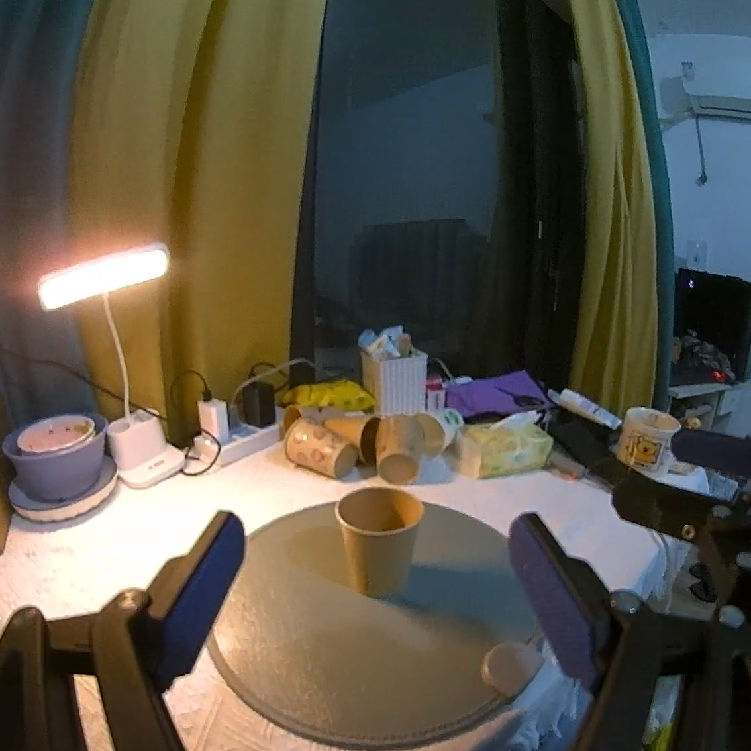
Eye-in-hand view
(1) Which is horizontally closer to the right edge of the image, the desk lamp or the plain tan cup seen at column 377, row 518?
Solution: the plain tan cup
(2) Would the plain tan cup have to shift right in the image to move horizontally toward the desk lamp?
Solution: no
